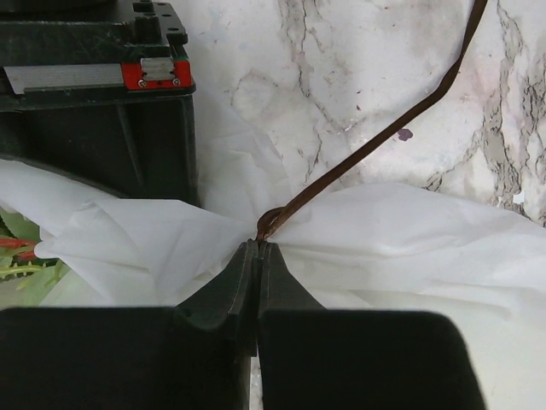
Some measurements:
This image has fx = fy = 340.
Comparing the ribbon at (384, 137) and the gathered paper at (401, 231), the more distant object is the ribbon.
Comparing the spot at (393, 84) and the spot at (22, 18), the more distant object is the spot at (393, 84).
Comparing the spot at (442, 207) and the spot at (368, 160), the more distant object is the spot at (368, 160).
